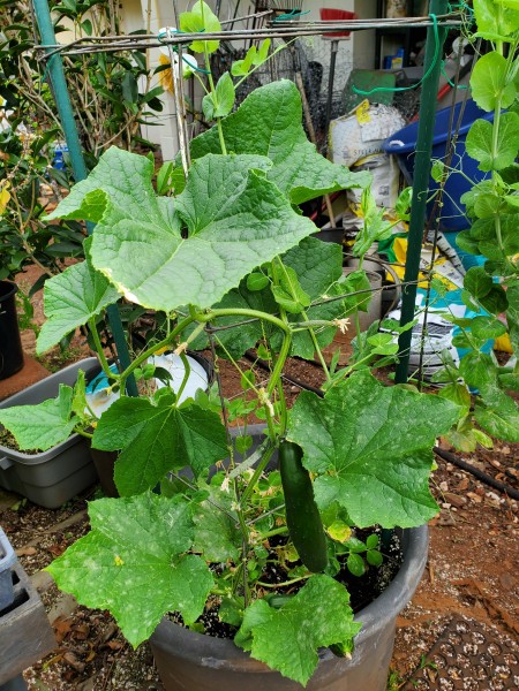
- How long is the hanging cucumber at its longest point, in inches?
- 7.3 in.
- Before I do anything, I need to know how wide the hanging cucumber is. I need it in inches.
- 1.7 in.
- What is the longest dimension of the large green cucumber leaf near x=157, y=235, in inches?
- 11.6 in.
